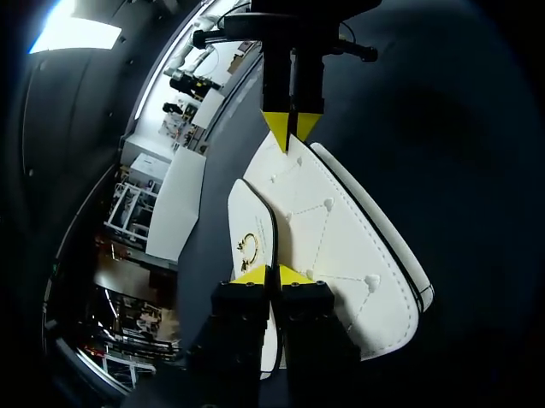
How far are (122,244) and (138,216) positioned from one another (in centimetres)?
125.2

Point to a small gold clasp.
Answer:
(248,248)

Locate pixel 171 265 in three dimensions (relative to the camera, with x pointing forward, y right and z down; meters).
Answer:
(3.137, -2.059, 1.262)

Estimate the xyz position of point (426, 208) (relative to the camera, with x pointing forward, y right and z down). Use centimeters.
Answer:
(9.4, 10.9, 0.3)

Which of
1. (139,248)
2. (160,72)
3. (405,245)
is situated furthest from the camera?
(160,72)

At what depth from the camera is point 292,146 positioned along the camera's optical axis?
0.459ft

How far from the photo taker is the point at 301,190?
4.96 inches

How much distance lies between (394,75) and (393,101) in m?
0.047

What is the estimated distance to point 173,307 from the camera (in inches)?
137.69

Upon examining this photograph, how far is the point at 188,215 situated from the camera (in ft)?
1.713

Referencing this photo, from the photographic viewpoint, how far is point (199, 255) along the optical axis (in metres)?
0.432

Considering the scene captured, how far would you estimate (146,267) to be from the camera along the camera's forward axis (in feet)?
8.391

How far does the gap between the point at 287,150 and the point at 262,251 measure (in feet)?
0.279

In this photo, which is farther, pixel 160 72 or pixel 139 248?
pixel 160 72

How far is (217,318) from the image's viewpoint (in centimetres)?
6.8

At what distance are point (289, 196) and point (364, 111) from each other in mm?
132

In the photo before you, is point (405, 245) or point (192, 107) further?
point (192, 107)

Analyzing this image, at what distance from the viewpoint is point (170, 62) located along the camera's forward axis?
3.374ft
